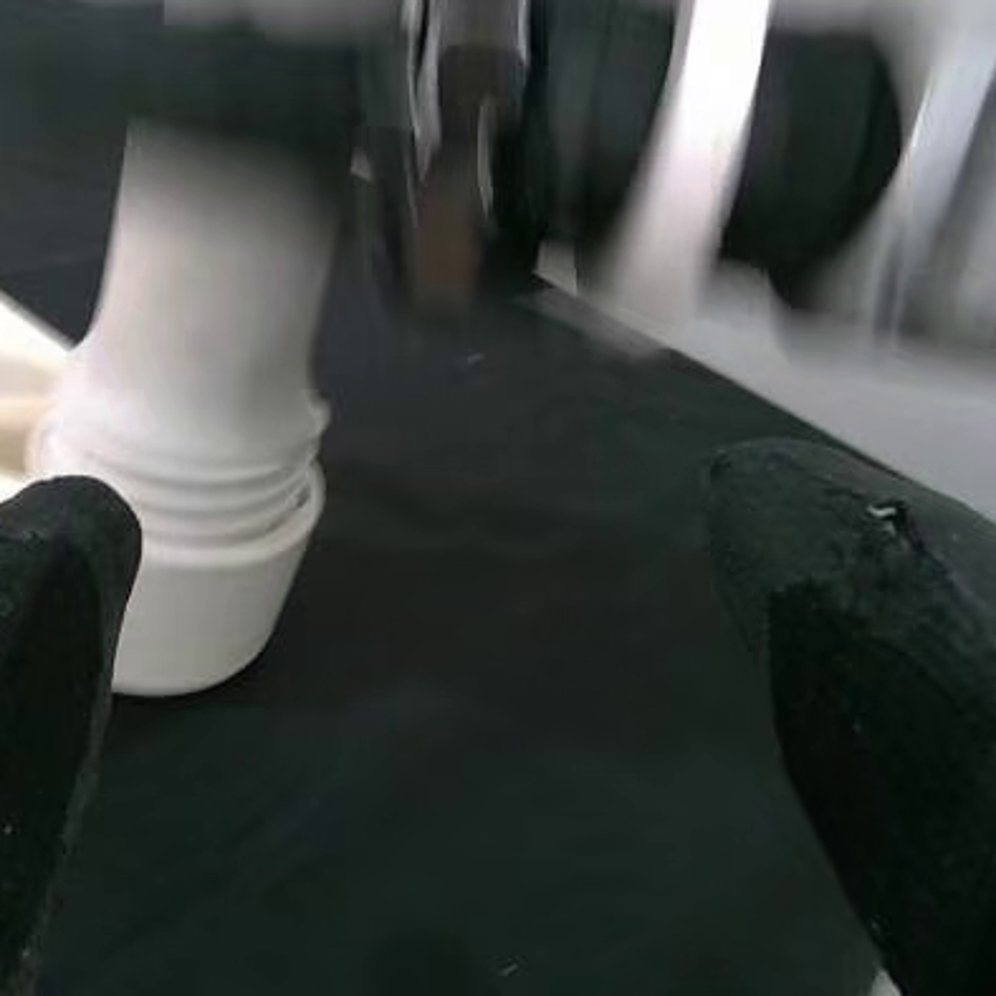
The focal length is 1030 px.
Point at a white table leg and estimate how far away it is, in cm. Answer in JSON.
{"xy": [190, 408], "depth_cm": 16.8}
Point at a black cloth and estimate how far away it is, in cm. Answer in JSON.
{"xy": [382, 779], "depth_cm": 19.2}
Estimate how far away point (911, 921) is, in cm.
6.7
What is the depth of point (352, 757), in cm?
19.4
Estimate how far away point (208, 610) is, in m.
0.19
